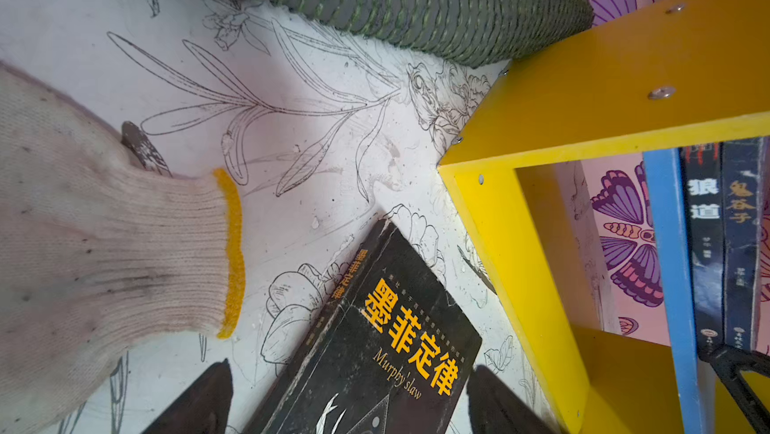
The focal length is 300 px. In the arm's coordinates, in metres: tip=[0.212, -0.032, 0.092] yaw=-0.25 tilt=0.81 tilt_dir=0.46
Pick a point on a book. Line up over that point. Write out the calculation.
Book: pixel (351, 418)
Where the gripper would land: (244, 316)
Offset right in the image ≈ 0.061 m
Offset up in the image ≈ -0.067 m
Image right, in the arm's axes = (cos(yaw), sin(yaw)) = (cos(-0.25), sin(-0.25)) = (0.969, -0.247)
Image up, in the arm's axes = (-sin(yaw), cos(yaw)) = (0.247, 0.969)
Move = offset right · image right + offset up · image up = 0.061 · (0.969, -0.247) + (-0.067) · (0.247, 0.969) = (0.043, -0.080) m
Goal = tip + move = (0.212, -0.032) + (0.043, -0.080) = (0.255, -0.112) m
Distance to move = √(0.043² + (-0.080)²) = 0.091 m
Lined up before moving (within 0.02 m)? 0.091 ≥ 0.02, so no
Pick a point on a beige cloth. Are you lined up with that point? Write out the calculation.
Beige cloth: pixel (82, 246)
Where the gripper would land: (244, 316)
Offset right in the image ≈ -0.066 m
Offset up in the image ≈ 0.040 m
Image right, in the arm's axes = (cos(yaw), sin(yaw)) = (cos(-0.25), sin(-0.25)) = (0.969, -0.247)
Image up, in the arm's axes = (-sin(yaw), cos(yaw)) = (0.247, 0.969)
Move = offset right · image right + offset up · image up = -0.066 · (0.969, -0.247) + 0.040 · (0.247, 0.969) = (-0.054, 0.055) m
Goal = tip + move = (0.212, -0.032) + (-0.054, 0.055) = (0.158, 0.023) m
Distance to move = √((-0.054)² + 0.055²) = 0.077 m
Lined up (within 0.02 m)? 0.077 ≥ 0.02, so no
